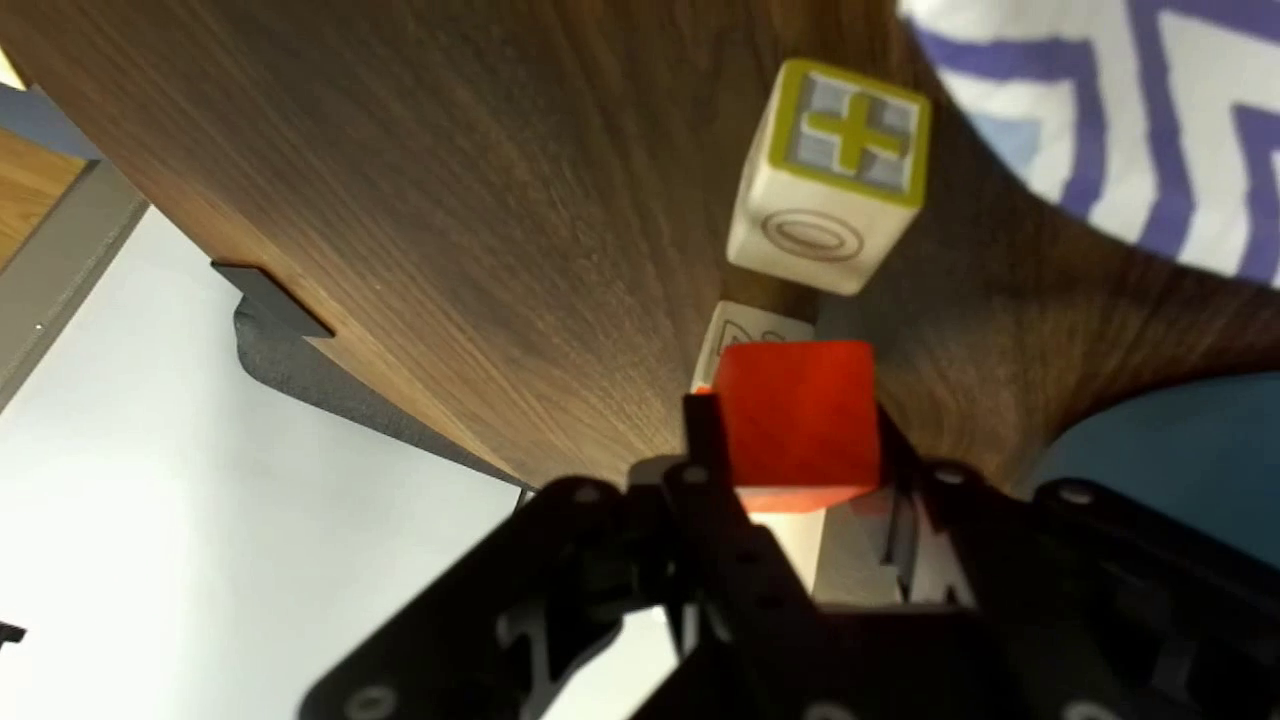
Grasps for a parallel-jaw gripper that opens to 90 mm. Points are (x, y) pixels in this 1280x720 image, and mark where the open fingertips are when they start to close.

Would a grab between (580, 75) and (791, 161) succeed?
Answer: No

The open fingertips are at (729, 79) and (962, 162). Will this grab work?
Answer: Yes

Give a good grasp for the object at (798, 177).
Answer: [[707, 117], [952, 189]]

